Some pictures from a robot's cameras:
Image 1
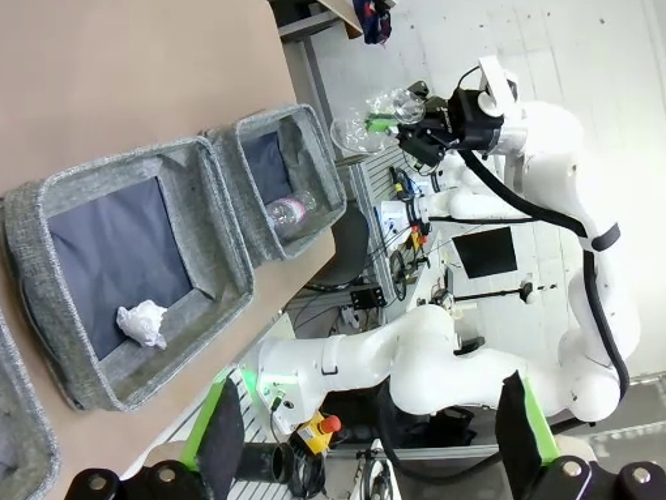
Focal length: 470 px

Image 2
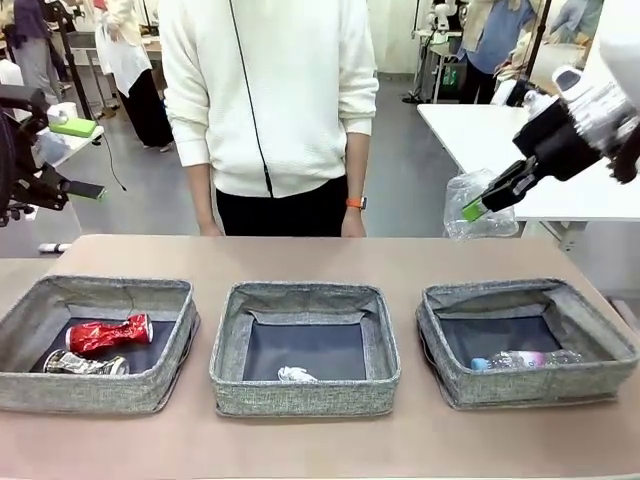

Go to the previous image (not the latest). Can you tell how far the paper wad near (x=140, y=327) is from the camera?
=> 0.479 metres
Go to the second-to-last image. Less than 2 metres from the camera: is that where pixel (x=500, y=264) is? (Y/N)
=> N
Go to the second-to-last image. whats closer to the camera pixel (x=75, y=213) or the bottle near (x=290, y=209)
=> pixel (x=75, y=213)
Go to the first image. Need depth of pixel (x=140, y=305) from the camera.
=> 0.492 metres
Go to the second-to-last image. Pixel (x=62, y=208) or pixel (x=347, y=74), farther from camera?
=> pixel (x=347, y=74)
